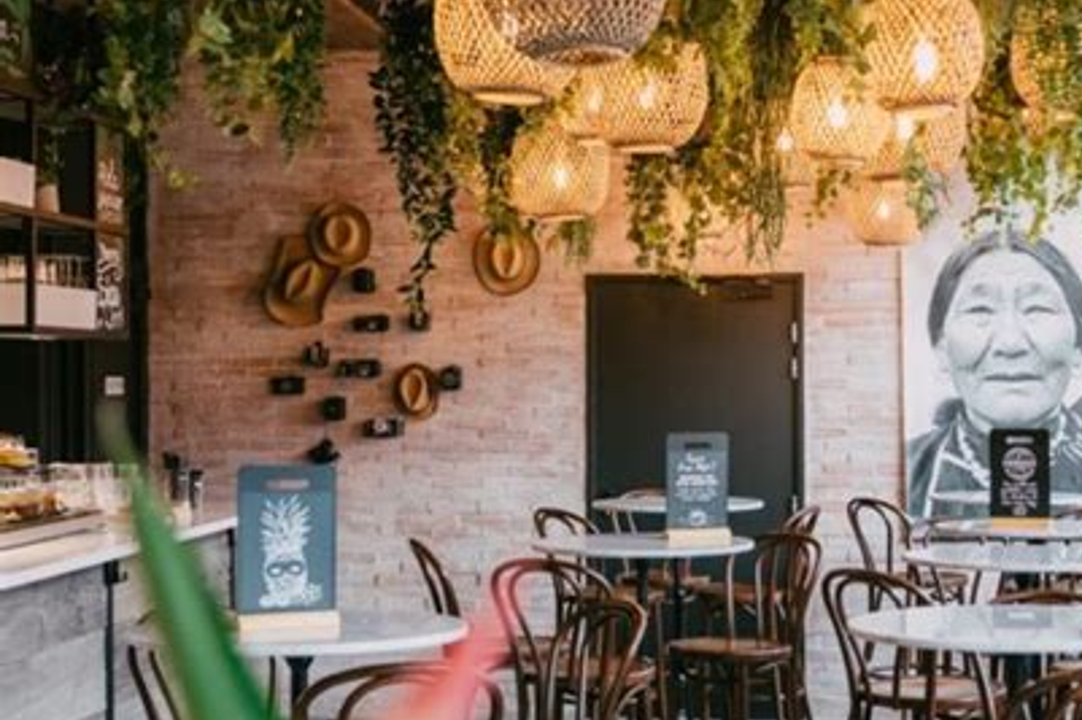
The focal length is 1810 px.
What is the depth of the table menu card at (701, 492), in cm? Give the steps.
Edge pixels: (702, 432), (701, 539)
True span ≈ 37.6 cm
Span in pixels = √((702 - 701)² + (539 - 432)²) = 107 px
Depth = focal length · true span / span in pixels = 1810 · 37.6 / 107 = 636.0 cm
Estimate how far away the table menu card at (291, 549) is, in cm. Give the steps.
Edge pixels: (272, 463), (272, 630)
True span ≈ 37.6 cm
Span in pixels = 630 - 463 = 167 px
Depth = focal length · true span / span in pixels = 1810 · 37.6 / 167 = 407.5 cm
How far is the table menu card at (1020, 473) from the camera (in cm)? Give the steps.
Edge pixels: (1020, 428), (1020, 519)
True span ≈ 34.4 cm
Span in pixels = 519 - 428 = 91 px
Depth = focal length · true span / span in pixels = 1810 · 34.4 / 91 = 684.2 cm
